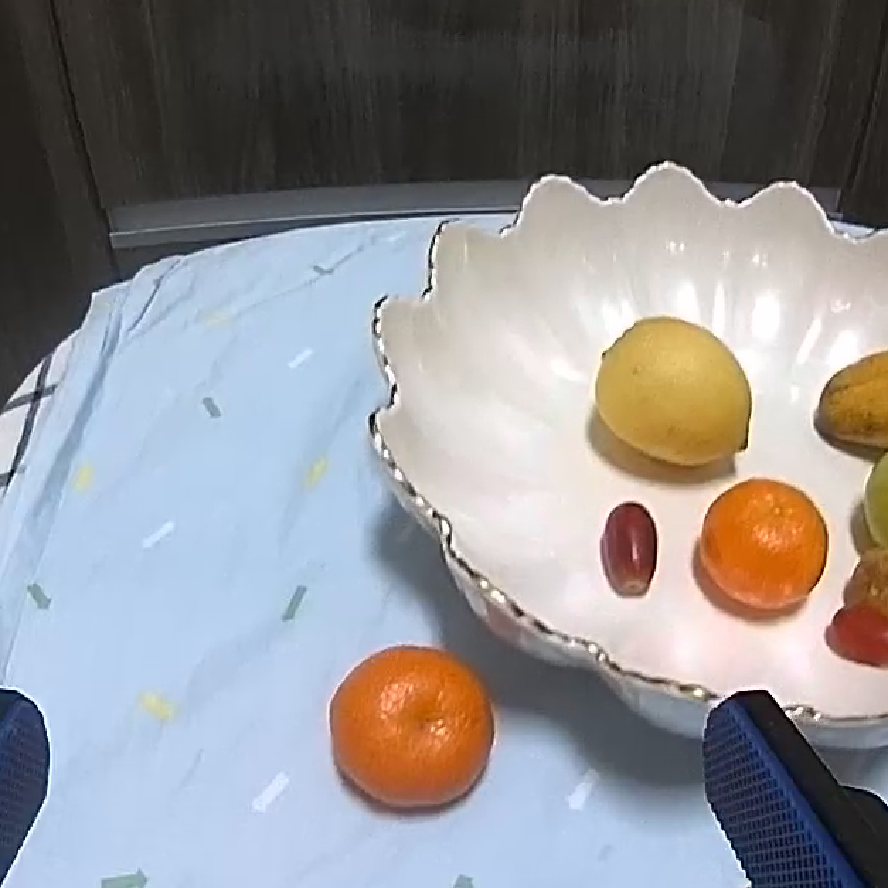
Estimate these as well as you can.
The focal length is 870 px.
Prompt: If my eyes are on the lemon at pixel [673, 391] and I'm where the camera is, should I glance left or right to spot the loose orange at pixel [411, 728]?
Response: left

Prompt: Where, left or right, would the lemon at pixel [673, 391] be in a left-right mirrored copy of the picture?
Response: left

